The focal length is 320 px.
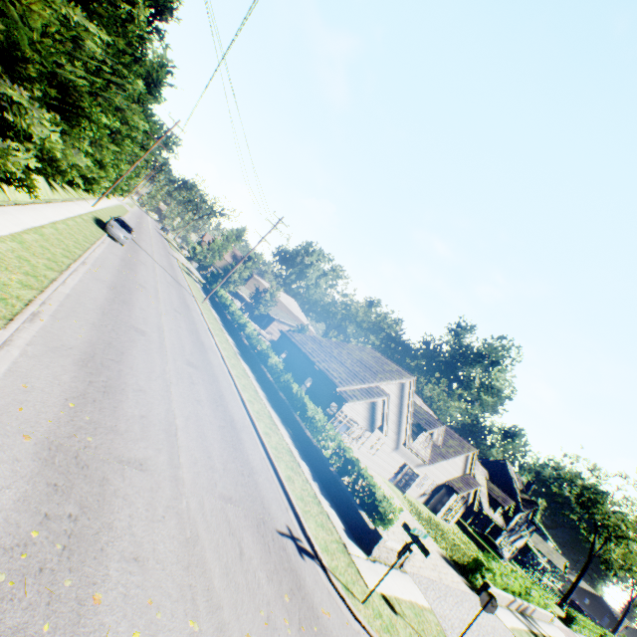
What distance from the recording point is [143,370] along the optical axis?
34.4 ft

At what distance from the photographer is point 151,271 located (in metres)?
26.4

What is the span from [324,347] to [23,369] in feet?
72.1

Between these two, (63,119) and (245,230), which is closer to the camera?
(63,119)

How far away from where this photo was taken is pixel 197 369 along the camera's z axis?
47.8 feet

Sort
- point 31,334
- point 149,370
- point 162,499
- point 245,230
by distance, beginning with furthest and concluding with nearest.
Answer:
1. point 245,230
2. point 149,370
3. point 31,334
4. point 162,499

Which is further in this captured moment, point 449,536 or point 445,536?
point 449,536

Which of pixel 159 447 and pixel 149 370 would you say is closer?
pixel 159 447

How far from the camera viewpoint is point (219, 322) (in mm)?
29797

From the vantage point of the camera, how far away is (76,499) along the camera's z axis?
5.07 meters

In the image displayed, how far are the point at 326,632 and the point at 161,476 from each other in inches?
191

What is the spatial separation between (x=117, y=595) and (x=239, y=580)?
2531mm

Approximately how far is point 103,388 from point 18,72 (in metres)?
8.58

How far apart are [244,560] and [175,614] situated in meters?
2.19

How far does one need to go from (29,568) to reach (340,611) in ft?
22.7

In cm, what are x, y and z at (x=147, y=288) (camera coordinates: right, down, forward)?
(-1094, -195, 2042)

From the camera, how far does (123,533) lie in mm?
5184

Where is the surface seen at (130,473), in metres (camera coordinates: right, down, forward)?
(-3.76, 3.10, 6.39)

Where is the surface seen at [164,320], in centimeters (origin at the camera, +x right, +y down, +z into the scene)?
(-827, 13, 1712)

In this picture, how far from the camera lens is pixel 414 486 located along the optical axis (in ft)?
99.3

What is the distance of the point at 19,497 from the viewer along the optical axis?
4453mm

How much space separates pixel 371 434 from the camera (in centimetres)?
2500

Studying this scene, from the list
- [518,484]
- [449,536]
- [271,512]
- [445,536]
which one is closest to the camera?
[271,512]
